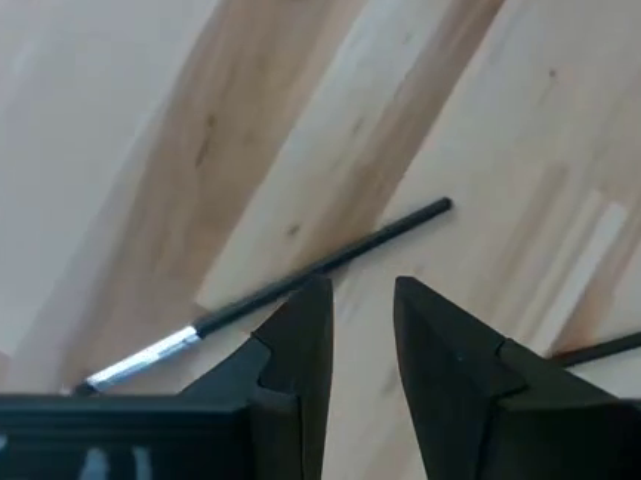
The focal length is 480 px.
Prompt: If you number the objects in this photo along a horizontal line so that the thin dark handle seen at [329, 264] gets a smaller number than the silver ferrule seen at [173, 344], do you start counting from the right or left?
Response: Right.

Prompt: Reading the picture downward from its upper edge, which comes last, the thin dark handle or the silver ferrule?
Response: The silver ferrule.

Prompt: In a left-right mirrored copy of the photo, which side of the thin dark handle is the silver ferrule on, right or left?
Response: Right.

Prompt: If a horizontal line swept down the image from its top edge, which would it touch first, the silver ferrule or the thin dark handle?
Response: The thin dark handle.

